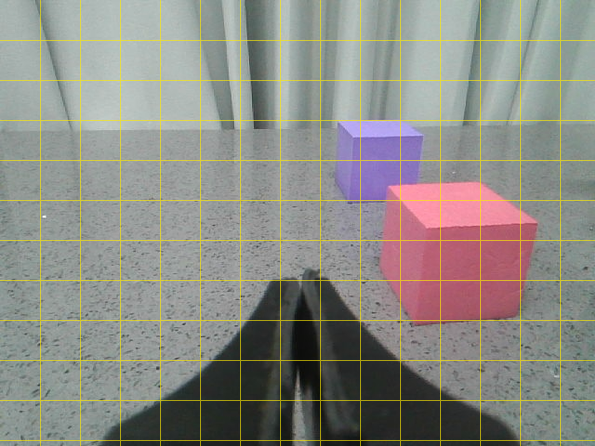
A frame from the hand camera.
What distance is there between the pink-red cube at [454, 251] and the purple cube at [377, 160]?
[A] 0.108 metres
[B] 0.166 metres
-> B
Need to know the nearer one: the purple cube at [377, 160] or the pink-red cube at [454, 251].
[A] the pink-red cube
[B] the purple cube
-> A
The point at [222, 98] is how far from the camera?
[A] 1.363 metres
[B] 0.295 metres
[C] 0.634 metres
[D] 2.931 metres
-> C
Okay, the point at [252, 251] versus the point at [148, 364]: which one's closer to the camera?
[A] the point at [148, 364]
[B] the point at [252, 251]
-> A
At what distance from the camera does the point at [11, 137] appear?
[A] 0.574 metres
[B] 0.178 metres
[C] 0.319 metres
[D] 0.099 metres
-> A
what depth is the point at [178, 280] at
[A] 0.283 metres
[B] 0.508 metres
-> A
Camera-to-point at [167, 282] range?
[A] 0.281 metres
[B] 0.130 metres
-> A
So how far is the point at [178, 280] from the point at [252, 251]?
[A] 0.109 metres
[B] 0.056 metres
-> B
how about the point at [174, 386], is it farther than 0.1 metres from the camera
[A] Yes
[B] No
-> A
